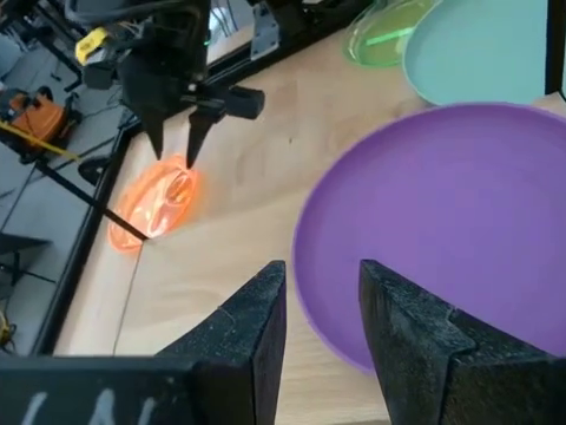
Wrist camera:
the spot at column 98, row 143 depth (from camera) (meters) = 3.14
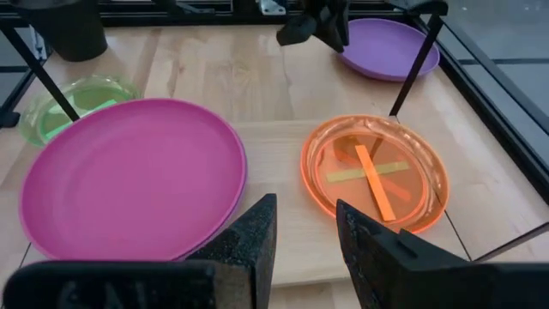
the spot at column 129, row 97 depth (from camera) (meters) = 0.42
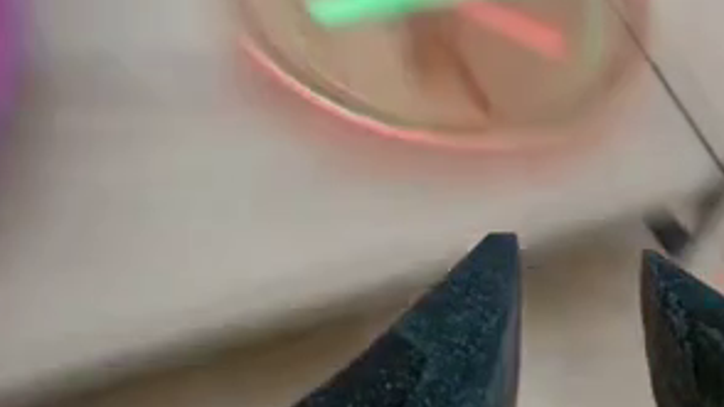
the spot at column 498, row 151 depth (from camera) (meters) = 0.26
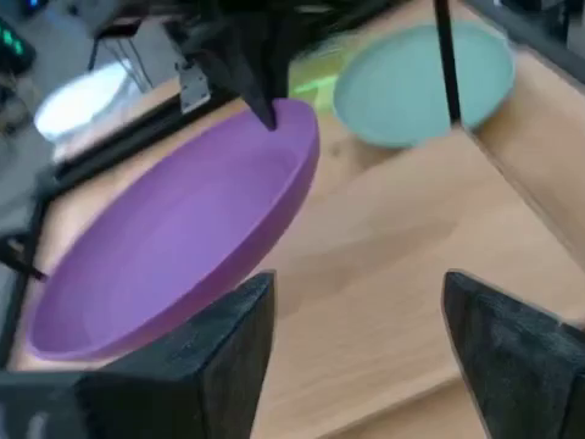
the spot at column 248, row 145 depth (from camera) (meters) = 0.27
